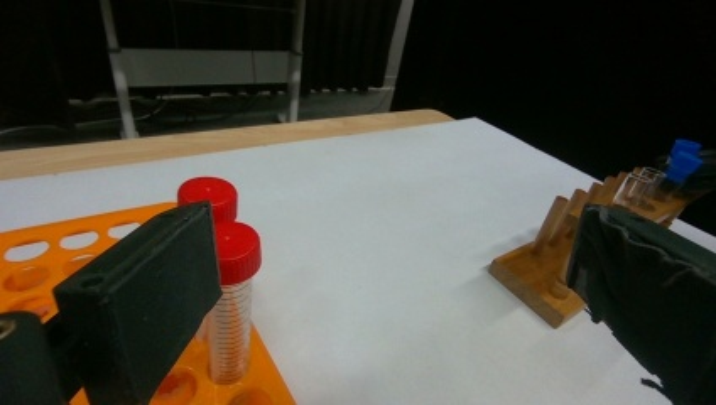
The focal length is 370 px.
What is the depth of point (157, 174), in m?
0.351
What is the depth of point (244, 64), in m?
1.694
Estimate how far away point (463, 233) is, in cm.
35.6
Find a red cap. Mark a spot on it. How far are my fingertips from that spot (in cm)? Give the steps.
Where the fingertips would meet: at (389, 227), depth ≈ 11.4 cm
Red cap: at (237, 237), depth ≈ 12.2 cm
Ahead = object depth − fingertip depth = 12.2 − 11.4 = 0.8 cm
Right of the fingertips ≈ -5.0 cm
Down from the fingertips ≈ 0.4 cm
Distance = √(ahead² + right² + down²) = √(0.8² + (-5.0)² + 0.4²) = 5.1 cm
